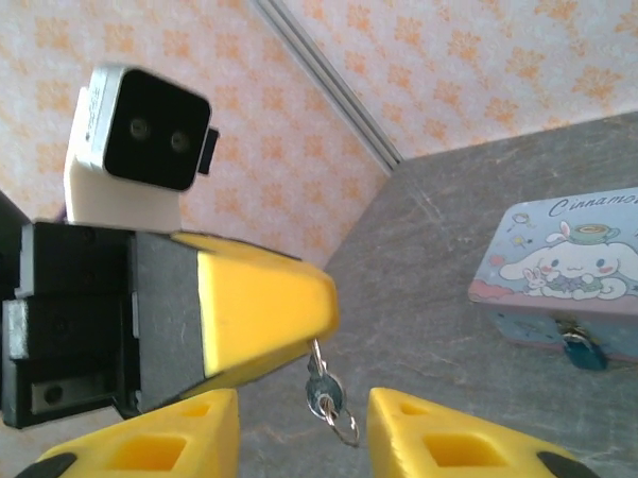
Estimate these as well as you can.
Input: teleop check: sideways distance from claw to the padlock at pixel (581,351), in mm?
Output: 232 to the right
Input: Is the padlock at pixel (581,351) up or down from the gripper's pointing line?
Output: down
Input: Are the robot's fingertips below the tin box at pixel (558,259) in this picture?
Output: yes
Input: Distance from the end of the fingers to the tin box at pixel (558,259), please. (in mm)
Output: 343
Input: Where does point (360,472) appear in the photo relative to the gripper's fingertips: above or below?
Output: below
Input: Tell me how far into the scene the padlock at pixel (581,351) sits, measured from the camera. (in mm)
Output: 343
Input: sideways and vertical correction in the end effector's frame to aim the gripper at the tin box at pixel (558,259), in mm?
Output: 220 to the right, then 89 down
